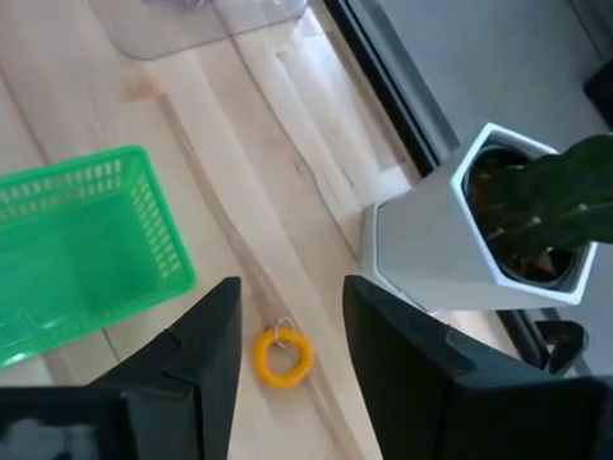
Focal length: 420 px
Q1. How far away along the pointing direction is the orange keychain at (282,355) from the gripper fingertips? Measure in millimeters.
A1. 196 millimeters

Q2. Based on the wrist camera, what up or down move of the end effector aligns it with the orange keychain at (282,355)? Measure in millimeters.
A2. down by 170 millimeters

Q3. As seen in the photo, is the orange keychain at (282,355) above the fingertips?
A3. no

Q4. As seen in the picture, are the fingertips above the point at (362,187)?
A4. no

